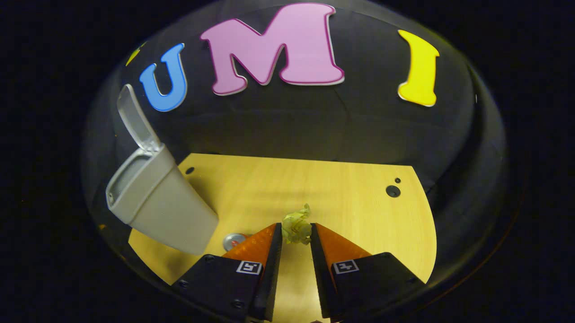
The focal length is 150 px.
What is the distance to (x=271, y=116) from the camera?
400mm

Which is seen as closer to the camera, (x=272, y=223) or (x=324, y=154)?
(x=272, y=223)

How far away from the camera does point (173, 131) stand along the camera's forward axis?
47.1 centimetres

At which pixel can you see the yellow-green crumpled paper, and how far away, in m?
[298, 220], 0.144 m

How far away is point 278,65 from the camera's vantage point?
26.2cm

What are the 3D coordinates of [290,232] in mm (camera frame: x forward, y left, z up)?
(136, -1, -80)

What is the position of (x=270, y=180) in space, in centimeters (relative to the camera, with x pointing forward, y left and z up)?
(48.4, 6.7, -5.6)

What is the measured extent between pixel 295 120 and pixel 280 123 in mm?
48

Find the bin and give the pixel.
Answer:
(157, 206)

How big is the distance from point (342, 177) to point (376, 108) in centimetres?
27.6

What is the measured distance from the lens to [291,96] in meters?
0.335

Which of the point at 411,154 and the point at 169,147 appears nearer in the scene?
the point at 411,154

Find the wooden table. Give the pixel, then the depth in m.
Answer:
[314, 184], 0.452 m

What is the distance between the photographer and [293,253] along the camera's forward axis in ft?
0.917

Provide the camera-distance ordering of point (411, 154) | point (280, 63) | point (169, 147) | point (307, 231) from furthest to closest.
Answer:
point (169, 147) → point (411, 154) → point (280, 63) → point (307, 231)

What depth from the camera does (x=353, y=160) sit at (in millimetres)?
505

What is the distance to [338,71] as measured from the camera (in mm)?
252

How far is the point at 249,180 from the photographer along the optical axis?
49.3 cm

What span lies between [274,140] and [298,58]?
1.023 ft

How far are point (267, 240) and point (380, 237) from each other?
0.338 m
